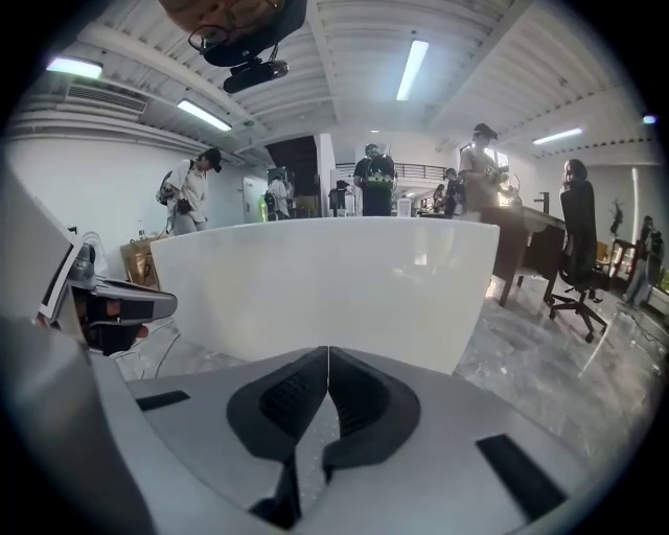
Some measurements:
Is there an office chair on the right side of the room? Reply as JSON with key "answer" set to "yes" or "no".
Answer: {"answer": "yes"}
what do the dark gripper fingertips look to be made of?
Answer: black rubber or plastic
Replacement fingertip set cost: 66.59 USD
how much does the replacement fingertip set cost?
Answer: 66.59 USD
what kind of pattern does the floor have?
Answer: marble-like veining
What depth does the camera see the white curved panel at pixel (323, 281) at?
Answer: Somewhere near 0.40 metres.
